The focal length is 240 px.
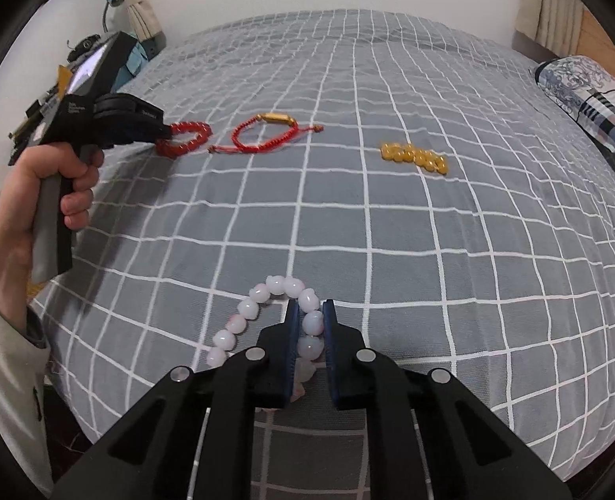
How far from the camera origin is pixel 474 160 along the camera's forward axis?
0.625 feet

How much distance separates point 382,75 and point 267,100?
0.721 feet

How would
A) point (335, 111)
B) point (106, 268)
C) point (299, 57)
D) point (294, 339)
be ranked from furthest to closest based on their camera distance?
point (299, 57)
point (335, 111)
point (106, 268)
point (294, 339)

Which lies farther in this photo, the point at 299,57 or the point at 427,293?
the point at 299,57

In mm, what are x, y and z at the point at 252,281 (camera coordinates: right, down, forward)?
(-35, 20, 149)

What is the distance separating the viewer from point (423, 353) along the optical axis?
113 millimetres

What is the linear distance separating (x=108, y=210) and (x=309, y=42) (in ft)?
2.221

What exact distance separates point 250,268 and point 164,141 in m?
0.209

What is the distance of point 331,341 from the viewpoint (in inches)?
3.29

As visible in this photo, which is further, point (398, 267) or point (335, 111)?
point (335, 111)

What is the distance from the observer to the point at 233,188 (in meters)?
0.193

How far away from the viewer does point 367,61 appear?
0.393 m

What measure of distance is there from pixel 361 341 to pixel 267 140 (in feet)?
0.665

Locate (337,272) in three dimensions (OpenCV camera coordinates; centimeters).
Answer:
(1.8, 1.3, 14.7)

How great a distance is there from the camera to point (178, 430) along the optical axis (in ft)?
0.138

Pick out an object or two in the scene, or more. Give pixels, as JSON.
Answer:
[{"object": "yellow bead strand", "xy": [415, 157]}, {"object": "red bead bracelet", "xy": [192, 135]}, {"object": "pale pink bead bracelet", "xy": [247, 307]}]

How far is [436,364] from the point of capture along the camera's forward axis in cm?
10.8

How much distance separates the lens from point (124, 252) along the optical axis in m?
0.176
